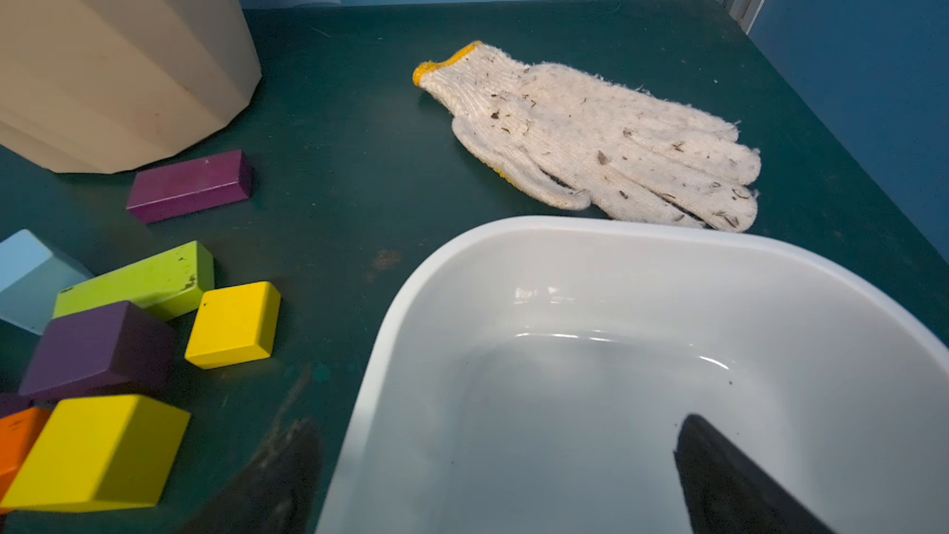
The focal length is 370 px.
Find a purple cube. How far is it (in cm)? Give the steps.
Position in the image: (178, 189)
Endpoints: (182, 162), (194, 211)
Size in the image = √((194 - 182)² + (211 - 162)²) = 50 px
Actual size ≈ 3.0 cm
Depth = focal length × actual size / size in the image = 370 × 3.0 / 50 = 22.2 cm
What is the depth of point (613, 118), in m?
0.258
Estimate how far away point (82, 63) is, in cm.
19.3
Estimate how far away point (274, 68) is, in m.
0.315
